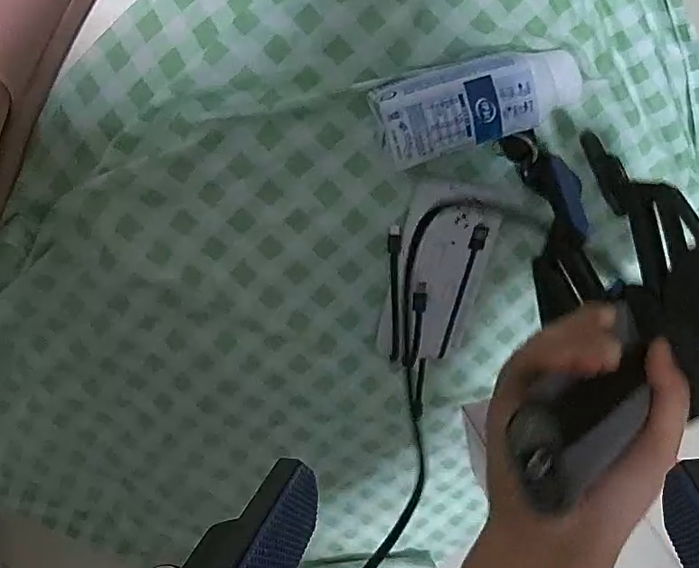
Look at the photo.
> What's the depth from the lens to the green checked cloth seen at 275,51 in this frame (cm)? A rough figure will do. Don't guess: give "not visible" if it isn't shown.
31
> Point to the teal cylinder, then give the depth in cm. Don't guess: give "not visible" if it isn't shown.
not visible
